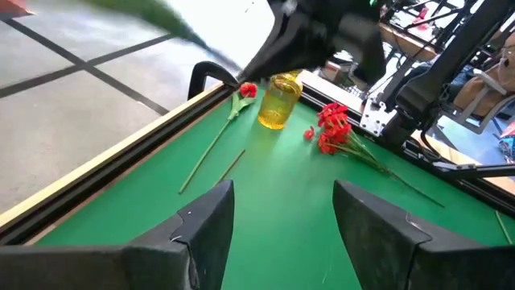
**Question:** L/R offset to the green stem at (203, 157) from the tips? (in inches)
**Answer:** Close to 4.0 in to the left.

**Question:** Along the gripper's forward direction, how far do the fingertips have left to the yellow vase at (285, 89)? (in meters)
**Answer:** The yellow vase at (285, 89) is 0.395 m ahead.

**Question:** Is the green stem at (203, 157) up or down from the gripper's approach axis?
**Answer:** It's down in the gripper's frame.

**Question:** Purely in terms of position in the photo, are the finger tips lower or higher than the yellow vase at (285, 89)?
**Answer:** In the photo, the finger tips appear lower than the yellow vase at (285, 89).

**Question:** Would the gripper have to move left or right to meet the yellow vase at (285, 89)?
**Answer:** I'm going with right.

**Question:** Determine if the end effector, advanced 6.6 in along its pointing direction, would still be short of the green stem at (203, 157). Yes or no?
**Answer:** yes

